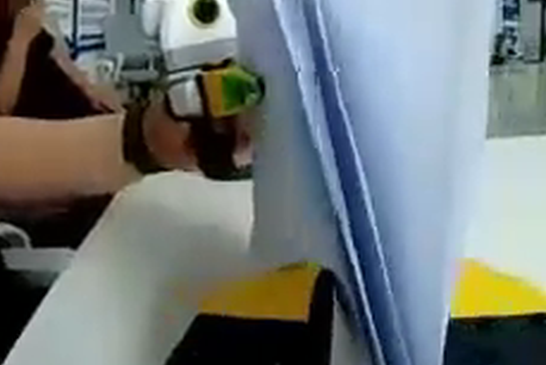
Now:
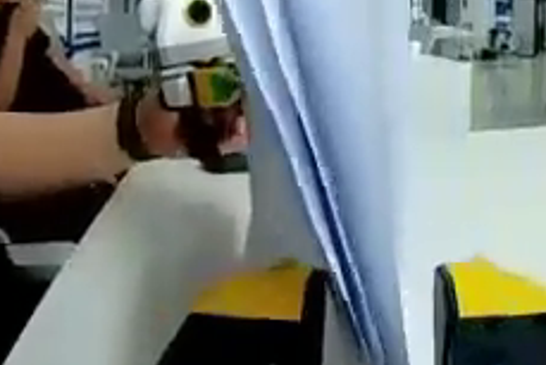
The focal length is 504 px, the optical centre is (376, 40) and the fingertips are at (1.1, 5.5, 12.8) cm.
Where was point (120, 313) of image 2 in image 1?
[122, 317]
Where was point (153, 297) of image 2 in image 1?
[157, 300]
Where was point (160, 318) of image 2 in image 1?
[166, 320]
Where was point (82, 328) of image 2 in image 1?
[82, 331]
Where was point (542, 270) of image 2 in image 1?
[535, 272]
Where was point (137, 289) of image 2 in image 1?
[139, 293]
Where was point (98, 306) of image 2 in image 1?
[99, 310]
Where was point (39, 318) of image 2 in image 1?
[36, 323]
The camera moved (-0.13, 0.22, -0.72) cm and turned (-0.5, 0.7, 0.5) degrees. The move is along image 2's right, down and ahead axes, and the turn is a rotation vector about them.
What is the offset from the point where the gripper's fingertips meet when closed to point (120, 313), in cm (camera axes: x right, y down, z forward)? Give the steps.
Same point in image 1: (122, 317)
Lens distortion: too large to triangulate
Depth ≈ 25.2 cm
Right of the camera ≈ -16.1 cm
Down from the camera ≈ 17.1 cm
Offset = (right, down, depth) - fingertips = (-16.1, 17.1, 25.2) - (1.1, 5.5, 12.8) = (-17.2, 11.6, 12.4) cm
Would the fingertips close on that exact spot? no
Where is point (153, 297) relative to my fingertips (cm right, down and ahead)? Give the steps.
Same point in image 1: (157, 300)
Lens distortion: too large to triangulate
Depth ≈ 27.9 cm
Right of the camera ≈ -14.8 cm
Down from the camera ≈ 17.0 cm
Offset = (right, down, depth) - fingertips = (-14.8, 17.0, 27.9) - (1.1, 5.5, 12.8) = (-15.9, 11.5, 15.1) cm
Would the fingertips close on that exact spot? no
